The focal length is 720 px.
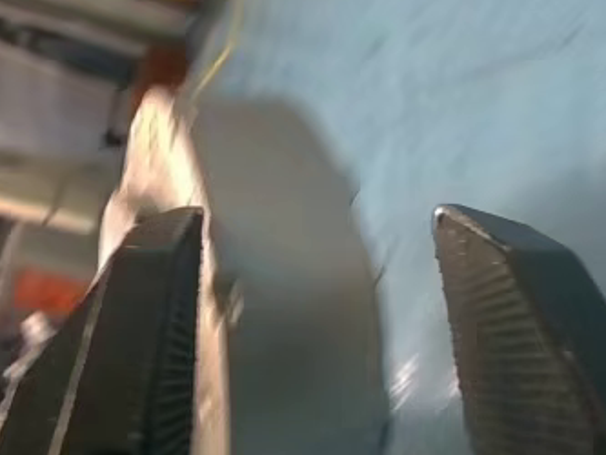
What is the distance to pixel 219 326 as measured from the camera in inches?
3.87

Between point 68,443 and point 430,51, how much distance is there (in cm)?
21.8

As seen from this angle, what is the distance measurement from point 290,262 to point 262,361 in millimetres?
14

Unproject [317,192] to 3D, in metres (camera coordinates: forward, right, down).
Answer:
(0.110, 0.002, -0.005)

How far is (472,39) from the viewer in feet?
0.75

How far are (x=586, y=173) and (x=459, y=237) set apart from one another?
8.6cm

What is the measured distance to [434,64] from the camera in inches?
9.84

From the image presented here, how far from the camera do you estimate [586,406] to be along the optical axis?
0.222 ft

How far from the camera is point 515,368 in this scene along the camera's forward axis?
79 mm

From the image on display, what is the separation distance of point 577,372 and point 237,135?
61mm

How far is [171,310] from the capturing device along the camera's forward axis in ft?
0.25

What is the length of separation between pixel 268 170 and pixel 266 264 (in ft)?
0.05

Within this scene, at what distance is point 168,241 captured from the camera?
8.4 centimetres

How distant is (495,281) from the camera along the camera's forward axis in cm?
8.4

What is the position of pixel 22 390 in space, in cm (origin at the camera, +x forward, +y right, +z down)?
(6.8, -2.7, 1.6)

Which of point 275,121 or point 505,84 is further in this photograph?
point 505,84

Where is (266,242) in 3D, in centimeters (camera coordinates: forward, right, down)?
(10.3, -0.5, 0.2)

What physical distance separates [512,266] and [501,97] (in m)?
0.14

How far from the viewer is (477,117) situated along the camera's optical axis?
8.46 inches
